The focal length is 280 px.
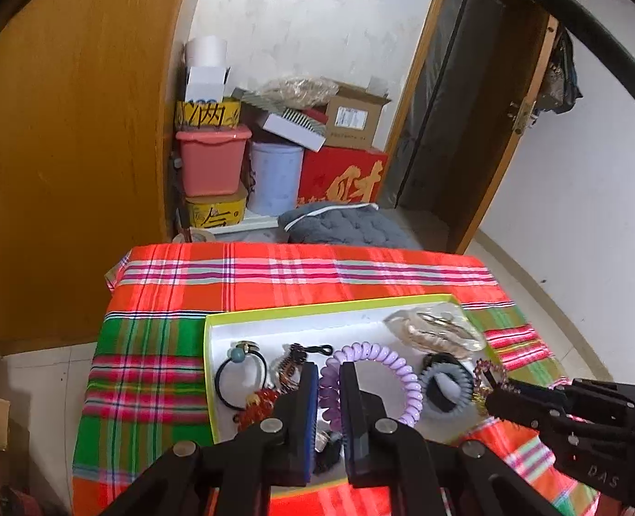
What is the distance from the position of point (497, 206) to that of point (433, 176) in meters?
0.525

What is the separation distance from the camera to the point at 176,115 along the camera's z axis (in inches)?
27.26

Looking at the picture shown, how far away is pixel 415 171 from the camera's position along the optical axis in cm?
184.0

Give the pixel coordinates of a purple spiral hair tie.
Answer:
(379,354)

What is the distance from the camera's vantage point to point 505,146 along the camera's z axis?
3.050ft

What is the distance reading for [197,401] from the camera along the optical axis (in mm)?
190

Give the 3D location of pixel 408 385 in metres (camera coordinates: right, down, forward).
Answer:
(0.044, 0.061, 0.122)

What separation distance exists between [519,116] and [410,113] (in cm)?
79.8

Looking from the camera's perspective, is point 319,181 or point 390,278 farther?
point 319,181

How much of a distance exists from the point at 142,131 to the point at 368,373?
0.562 meters

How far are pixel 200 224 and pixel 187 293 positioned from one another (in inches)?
24.19

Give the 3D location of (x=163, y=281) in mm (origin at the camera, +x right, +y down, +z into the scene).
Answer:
(-176, 21, 290)

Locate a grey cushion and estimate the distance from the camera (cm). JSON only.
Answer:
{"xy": [347, 225], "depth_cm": 89.7}

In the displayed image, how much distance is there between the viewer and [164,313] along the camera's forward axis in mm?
253

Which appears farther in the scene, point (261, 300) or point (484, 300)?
point (484, 300)

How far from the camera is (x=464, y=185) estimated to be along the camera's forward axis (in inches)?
71.21

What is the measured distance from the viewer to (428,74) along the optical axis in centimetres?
137.8

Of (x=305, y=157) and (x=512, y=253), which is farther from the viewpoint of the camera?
(x=512, y=253)

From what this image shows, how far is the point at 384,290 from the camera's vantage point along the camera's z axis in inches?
13.88
